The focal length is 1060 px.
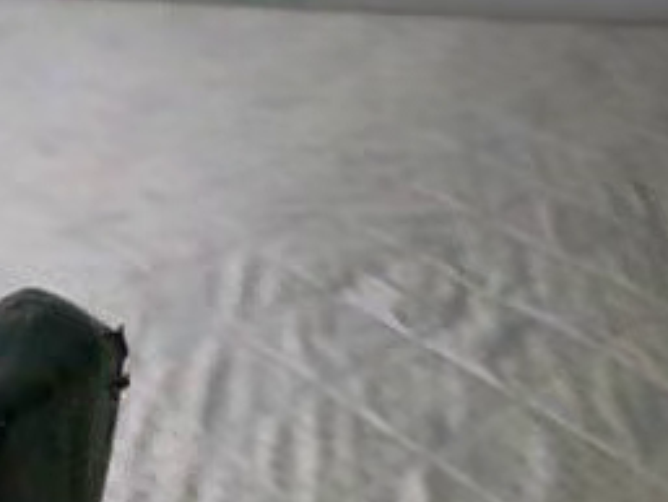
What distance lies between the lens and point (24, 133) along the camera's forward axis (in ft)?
3.461

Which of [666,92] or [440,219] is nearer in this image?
[440,219]

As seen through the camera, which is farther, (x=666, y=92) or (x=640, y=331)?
(x=666, y=92)

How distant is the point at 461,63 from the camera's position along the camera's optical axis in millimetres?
1244

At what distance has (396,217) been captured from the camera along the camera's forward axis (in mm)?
934

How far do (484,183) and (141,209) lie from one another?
314 millimetres

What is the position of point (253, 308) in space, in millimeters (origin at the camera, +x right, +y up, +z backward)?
(-61, -45, -808)

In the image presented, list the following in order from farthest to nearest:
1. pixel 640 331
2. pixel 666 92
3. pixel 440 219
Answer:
pixel 666 92
pixel 440 219
pixel 640 331

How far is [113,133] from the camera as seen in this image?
106.0cm

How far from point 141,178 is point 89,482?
903 mm

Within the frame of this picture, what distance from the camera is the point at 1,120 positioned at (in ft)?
3.532

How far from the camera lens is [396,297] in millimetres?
825

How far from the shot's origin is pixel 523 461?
670 millimetres

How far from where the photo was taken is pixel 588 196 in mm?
979

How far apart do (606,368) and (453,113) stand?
44.2cm

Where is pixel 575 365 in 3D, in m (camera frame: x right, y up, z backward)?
(0.175, -0.084, -0.760)

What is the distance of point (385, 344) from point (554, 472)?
16.6cm

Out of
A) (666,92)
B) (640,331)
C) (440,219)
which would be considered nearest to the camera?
(640,331)

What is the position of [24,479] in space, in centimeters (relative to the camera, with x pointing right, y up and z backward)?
(-2.2, -1.6, -7.6)

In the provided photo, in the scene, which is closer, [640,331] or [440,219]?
[640,331]

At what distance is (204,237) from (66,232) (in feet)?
0.375

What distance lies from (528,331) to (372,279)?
0.132m

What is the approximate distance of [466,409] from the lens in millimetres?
712
